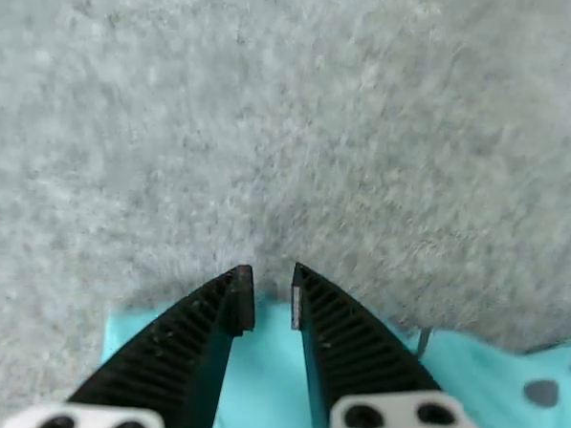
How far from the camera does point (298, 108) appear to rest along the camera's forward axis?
139 millimetres

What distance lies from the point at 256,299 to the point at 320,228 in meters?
0.03

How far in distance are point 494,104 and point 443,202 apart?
0.04 meters

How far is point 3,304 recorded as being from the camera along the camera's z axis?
134mm

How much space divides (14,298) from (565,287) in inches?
7.31

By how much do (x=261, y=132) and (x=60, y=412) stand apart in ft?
0.31

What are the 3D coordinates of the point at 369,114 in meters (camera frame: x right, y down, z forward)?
(0.027, -0.033, 0.142)

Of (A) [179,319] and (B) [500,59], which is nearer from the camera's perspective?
(A) [179,319]

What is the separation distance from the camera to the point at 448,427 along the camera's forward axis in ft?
0.24

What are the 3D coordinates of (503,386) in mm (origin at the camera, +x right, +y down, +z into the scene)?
(71, 56, 145)

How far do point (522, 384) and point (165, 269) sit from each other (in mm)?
122

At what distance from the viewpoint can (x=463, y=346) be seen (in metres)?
0.15

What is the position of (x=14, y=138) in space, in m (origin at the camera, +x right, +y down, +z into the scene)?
(-0.082, -0.023, 0.128)

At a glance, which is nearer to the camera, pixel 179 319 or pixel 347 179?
pixel 179 319

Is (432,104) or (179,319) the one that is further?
(432,104)

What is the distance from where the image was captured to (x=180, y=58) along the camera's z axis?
13.2 cm

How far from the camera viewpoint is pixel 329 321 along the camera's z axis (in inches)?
4.13

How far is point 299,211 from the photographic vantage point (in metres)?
0.14

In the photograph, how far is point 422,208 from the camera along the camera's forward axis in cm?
14.9

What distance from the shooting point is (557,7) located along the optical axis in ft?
0.48

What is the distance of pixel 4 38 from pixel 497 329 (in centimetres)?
18.5
